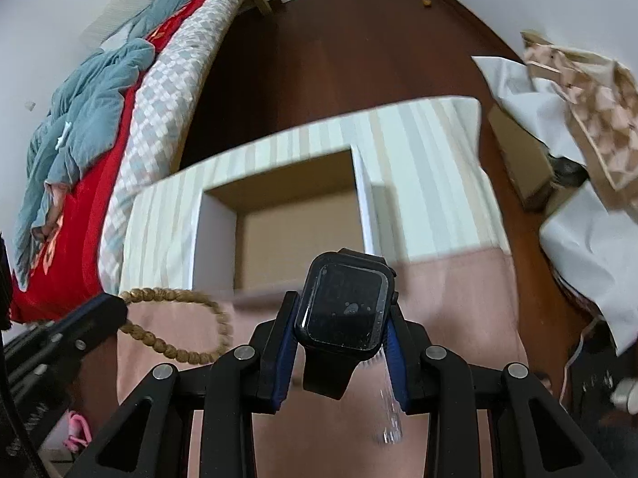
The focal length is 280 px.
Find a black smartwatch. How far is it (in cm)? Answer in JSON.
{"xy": [347, 297], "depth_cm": 9.9}
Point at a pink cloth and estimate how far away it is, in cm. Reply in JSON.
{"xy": [327, 460], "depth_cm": 21.1}
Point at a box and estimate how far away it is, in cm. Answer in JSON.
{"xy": [262, 226], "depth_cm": 32.6}
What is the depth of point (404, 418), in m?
0.211
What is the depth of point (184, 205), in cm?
38.9
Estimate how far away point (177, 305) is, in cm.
32.7
